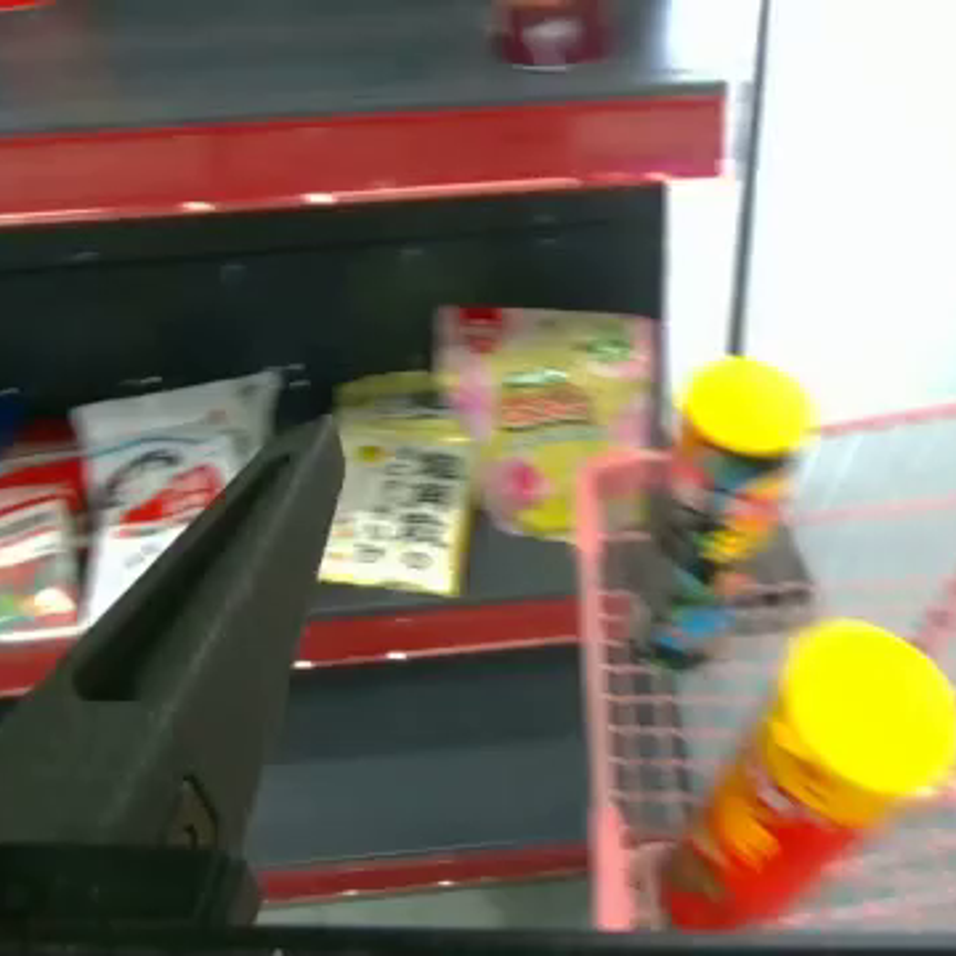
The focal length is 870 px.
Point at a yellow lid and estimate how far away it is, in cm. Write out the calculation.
Pixel: (747, 402)
Edge pixels: (688, 387), (806, 427)
Apparent size = √((806 − 688)² + (427 − 387)²) = 125 px
Real size ≈ 6.2 cm
Depth = focal length × real size / apparent size = 870 × 6.2 / 125 = 43.2 cm
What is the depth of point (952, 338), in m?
1.82
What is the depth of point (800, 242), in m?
2.06
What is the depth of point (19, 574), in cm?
73.1
